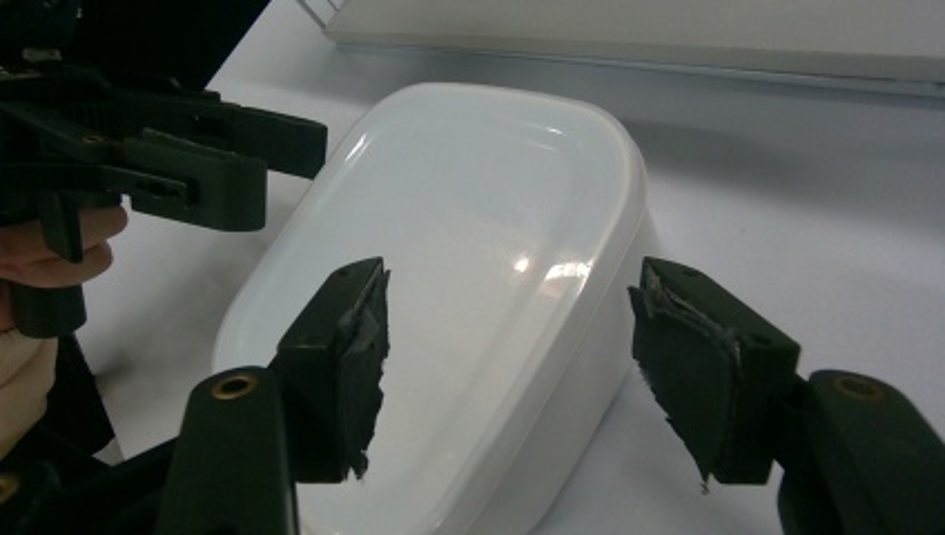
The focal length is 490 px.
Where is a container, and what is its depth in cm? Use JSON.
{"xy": [480, 224], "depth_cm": 12.4}
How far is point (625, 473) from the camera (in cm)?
14.3
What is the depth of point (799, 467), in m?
0.067
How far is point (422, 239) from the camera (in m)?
0.133
